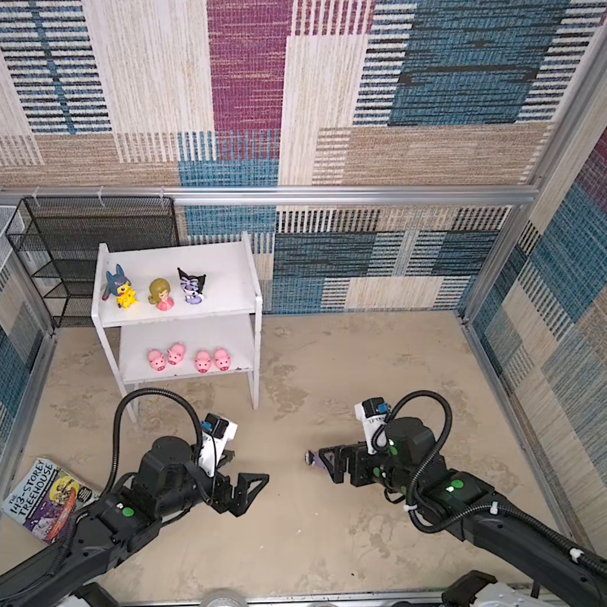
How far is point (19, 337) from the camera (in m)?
1.133
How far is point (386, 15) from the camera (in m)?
0.724
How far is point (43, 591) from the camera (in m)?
0.478
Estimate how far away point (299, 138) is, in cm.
88.6
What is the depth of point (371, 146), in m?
0.906
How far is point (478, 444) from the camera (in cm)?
99.6
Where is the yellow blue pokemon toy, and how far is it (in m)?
(118, 286), 0.750 m
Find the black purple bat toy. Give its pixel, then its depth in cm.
(192, 285), 74.6 cm
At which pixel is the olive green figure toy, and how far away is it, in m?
(159, 288), 0.752 m
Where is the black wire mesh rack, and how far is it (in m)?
(59, 239), 1.064 m
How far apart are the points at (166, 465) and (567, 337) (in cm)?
84.8
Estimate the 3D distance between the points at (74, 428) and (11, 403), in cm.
19.7
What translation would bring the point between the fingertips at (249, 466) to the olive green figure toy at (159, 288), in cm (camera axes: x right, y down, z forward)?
-15.5, -31.2, -2.7
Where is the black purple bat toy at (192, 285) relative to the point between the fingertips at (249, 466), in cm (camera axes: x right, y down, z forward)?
-9.8, -31.5, -3.3
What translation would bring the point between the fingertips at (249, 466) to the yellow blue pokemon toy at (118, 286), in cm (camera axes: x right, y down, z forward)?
-22.4, -31.5, -2.9
